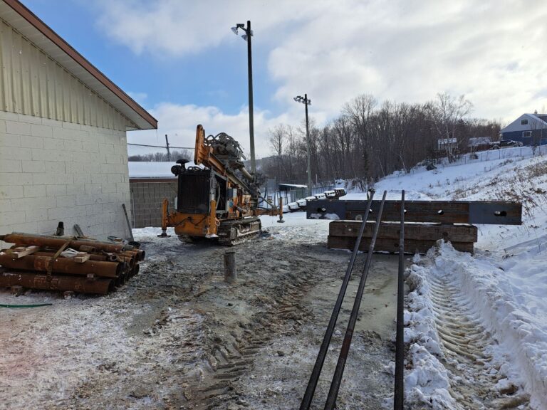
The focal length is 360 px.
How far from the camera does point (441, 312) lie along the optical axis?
15.4ft

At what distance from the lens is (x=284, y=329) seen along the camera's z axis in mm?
4520

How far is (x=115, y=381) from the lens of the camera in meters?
3.29

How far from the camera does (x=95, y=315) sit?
493 centimetres

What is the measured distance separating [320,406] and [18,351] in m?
3.24

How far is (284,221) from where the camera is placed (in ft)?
55.0

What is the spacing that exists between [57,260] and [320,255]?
5.82 m

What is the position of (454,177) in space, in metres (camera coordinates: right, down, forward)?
(17.97, -2.73, 35.56)

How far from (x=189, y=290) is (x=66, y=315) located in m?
1.83

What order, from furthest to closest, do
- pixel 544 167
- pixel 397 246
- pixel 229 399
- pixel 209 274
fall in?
pixel 544 167, pixel 397 246, pixel 209 274, pixel 229 399

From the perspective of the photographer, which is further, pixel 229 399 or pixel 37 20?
pixel 37 20

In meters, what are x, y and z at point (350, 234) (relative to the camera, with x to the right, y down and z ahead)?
(2.03, 0.78, 9.45)

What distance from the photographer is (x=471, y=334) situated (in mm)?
4043

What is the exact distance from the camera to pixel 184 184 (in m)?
10.1

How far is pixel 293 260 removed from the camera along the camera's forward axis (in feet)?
28.0

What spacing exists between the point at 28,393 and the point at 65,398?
1.12ft

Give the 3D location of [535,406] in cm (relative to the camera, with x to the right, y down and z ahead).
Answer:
(194, 149, 264)

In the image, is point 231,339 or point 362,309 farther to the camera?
point 362,309

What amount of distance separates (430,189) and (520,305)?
103 ft

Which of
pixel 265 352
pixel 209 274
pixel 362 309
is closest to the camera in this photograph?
pixel 265 352

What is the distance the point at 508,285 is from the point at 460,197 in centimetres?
1765

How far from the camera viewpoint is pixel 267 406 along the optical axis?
2881mm

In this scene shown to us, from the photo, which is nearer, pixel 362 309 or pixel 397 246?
pixel 362 309
